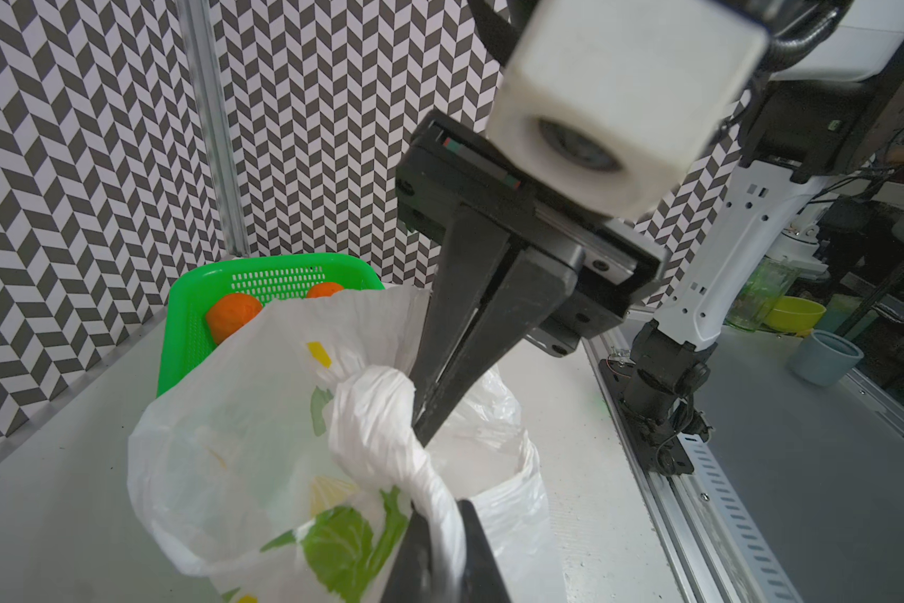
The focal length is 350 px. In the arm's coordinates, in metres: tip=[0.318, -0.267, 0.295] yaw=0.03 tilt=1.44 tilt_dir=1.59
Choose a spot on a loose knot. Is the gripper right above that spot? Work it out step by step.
Loose knot: pixel (382, 414)
Spot straight below the gripper: (427, 510)
Error right in the image ≈ -0.015 m
Error up in the image ≈ 0.015 m
Image right, in the arm's axes = (cos(yaw), sin(yaw)) = (cos(0.03), sin(0.03)) = (1.000, 0.030)
Image up, in the arm's axes = (-sin(yaw), cos(yaw)) = (-0.030, 1.000)
Move = error right * image right + error up * image up = -0.015 * (1.000, 0.030) + 0.015 * (-0.030, 1.000) = (-0.015, 0.015) m
Goal = tip + move = (0.318, -0.267) + (-0.015, 0.015) = (0.303, -0.252) m
Distance to move = sqrt((-0.015)^2 + 0.015^2) = 0.021 m
Lined up (within 0.02 m)? 0.021 >= 0.02, so no
